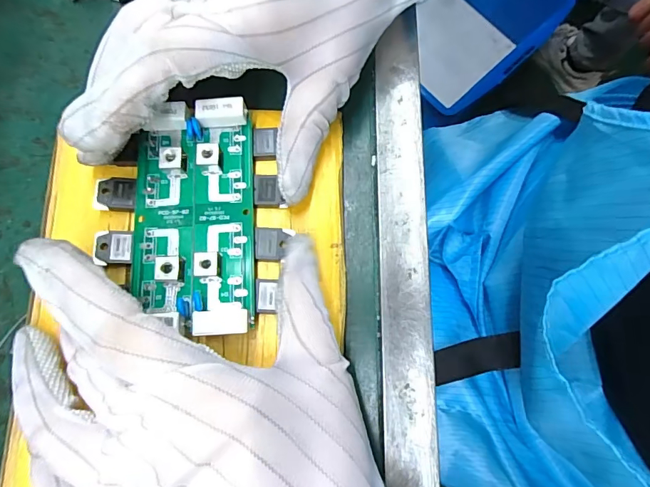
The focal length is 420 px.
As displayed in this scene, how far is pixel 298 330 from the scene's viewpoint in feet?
0.541

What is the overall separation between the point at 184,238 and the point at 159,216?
1.6cm

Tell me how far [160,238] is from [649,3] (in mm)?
698

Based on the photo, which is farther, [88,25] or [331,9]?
[88,25]

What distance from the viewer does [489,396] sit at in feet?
1.109

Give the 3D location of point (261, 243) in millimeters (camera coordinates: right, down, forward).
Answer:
(-29, 0, 195)

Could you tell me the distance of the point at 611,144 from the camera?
188 millimetres

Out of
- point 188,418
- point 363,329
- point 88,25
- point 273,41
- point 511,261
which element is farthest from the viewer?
point 511,261

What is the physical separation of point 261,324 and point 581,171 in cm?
17.6

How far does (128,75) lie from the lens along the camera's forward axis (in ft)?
0.539

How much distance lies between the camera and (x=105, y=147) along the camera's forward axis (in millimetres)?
171

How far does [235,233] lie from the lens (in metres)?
0.191

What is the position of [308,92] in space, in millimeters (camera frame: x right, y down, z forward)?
(-7, -69, 191)

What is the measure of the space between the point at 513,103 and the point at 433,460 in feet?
3.757

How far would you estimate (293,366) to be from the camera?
0.157 meters

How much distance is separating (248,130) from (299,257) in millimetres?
70

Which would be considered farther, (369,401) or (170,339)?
(369,401)

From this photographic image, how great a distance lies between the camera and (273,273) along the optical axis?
0.196 meters

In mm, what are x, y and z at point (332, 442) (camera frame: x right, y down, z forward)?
(3, 67, 141)

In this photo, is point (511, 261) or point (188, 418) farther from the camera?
point (511, 261)

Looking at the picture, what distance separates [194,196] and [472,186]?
0.235 metres

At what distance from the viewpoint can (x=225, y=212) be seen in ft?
0.633

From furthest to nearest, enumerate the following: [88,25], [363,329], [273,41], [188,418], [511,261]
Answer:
[511,261], [88,25], [363,329], [273,41], [188,418]
